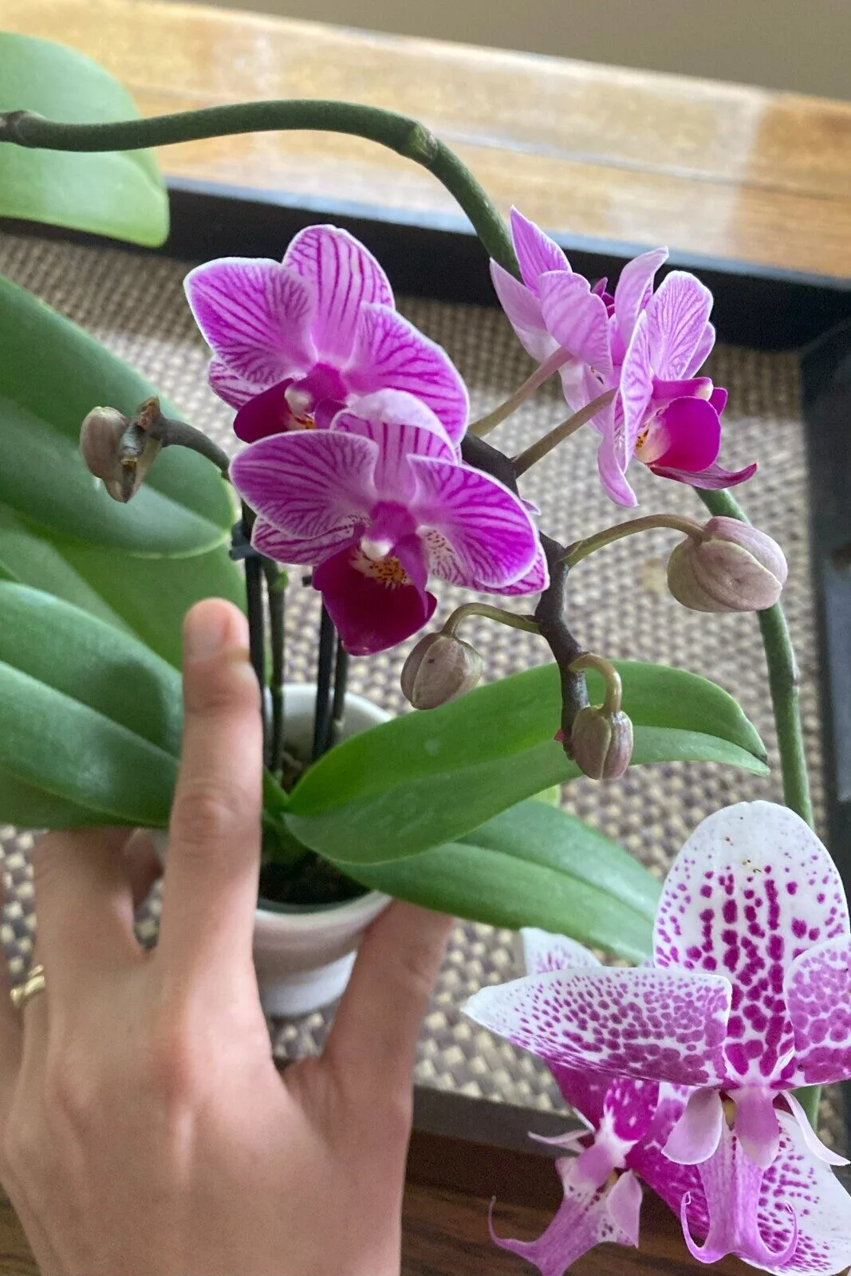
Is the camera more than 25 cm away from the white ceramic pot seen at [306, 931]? yes
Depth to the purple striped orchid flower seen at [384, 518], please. 22.4 cm
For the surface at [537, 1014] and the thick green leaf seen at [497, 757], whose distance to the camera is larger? the thick green leaf seen at [497, 757]
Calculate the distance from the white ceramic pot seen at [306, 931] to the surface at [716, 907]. 12.6 cm
